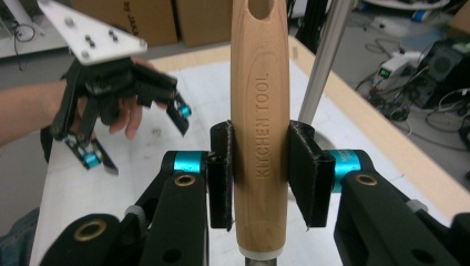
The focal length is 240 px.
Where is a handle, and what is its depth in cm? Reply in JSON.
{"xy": [259, 55], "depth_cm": 8.0}
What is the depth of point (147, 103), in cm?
28.6
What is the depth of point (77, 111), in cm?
24.7
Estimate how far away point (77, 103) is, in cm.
23.9
